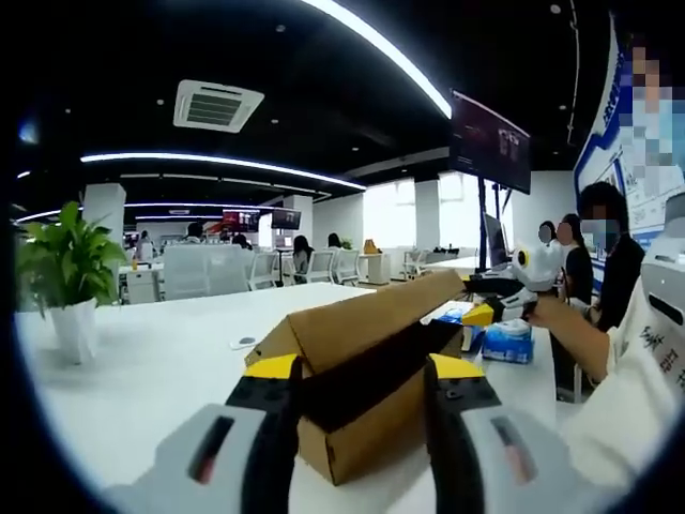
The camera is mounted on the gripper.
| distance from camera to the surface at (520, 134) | 0.82 m |
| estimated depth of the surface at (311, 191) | 5.63 m |
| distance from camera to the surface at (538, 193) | 3.23 m |
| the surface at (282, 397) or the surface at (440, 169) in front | the surface at (282, 397) |
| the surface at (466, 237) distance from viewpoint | 4.36 m |
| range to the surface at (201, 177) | 3.83 m |
